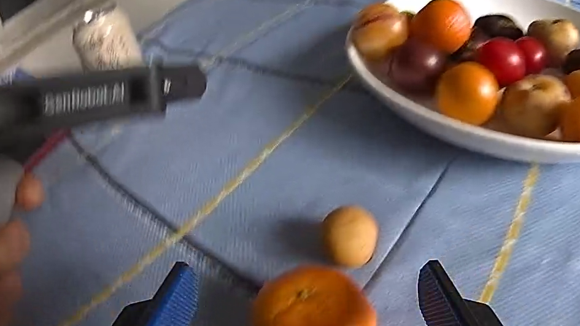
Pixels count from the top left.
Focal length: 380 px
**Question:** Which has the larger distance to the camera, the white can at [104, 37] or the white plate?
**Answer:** The white can.

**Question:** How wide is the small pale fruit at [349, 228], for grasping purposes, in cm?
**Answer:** 2.5 centimetres.

